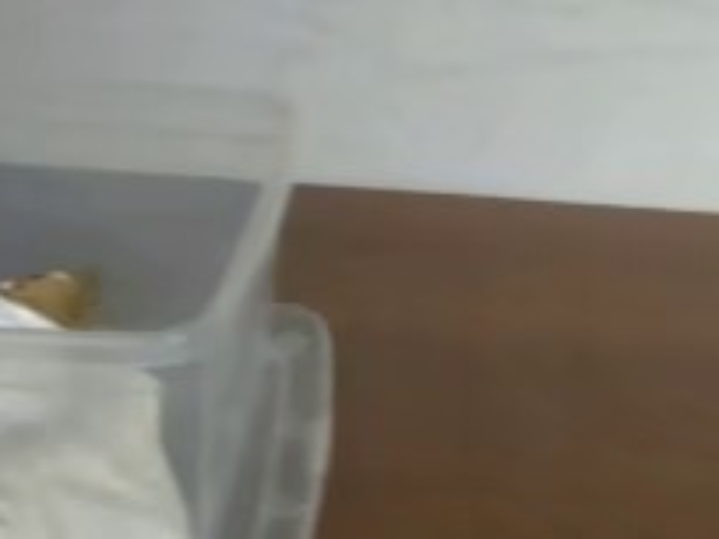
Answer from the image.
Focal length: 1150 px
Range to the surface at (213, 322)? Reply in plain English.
The surface at (213, 322) sits 0.284 metres from the camera.
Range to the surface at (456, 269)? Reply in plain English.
The surface at (456, 269) sits 0.552 metres from the camera.
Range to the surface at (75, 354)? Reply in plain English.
The surface at (75, 354) sits 0.277 metres from the camera.
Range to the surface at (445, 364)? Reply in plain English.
The surface at (445, 364) sits 0.474 metres from the camera.
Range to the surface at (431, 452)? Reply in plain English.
The surface at (431, 452) sits 0.418 metres from the camera.
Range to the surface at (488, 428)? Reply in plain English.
The surface at (488, 428) sits 0.433 metres from the camera.
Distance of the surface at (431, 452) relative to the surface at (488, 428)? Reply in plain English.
The estimated distance from the surface at (431, 452) to the surface at (488, 428) is 0.028 metres.
